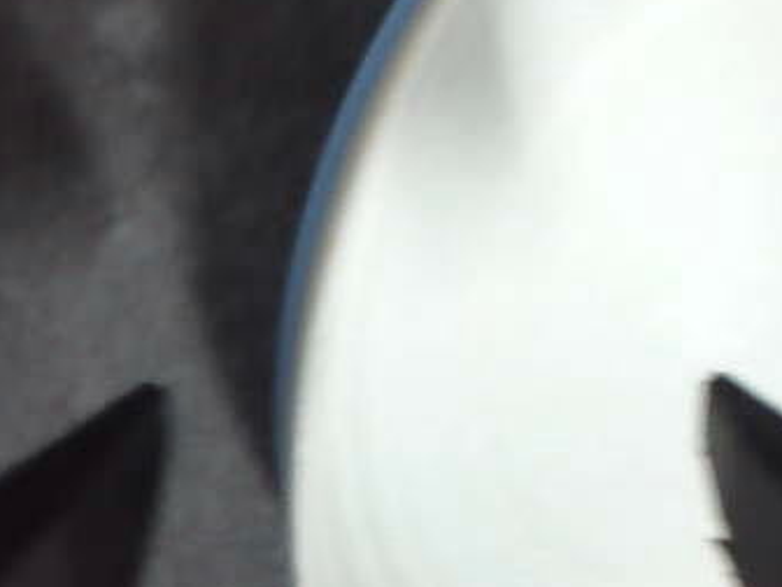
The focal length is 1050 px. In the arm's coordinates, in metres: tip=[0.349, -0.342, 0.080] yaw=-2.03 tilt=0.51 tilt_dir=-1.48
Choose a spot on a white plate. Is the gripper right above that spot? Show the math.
White plate: pixel (724, 201)
Going straight down, the gripper lands at: (368, 354)
Gap right in the picture ~ 0.068 m
Gap up in the picture ~ 0.016 m
Picture right, in the arm's axes = (cos(yaw), sin(yaw)) = (cos(-2.03), sin(-2.03)) = (-0.443, -0.896)
Picture up, in the arm's axes = (-sin(yaw), cos(yaw)) = (0.896, -0.443)
Move = gap right * picture right + gap up * picture up = 0.068 * (-0.443, -0.896) + 0.016 * (0.896, -0.443) = (-0.016, -0.068) m
New position = tip + move = (0.349, -0.342) + (-0.016, -0.068) = (0.333, -0.410) m
Distance to move = sqrt((-0.016)**2 + (-0.068)**2) = 0.070 m
Lined up (within 0.02 m)? 0.070 >= 0.02, so no
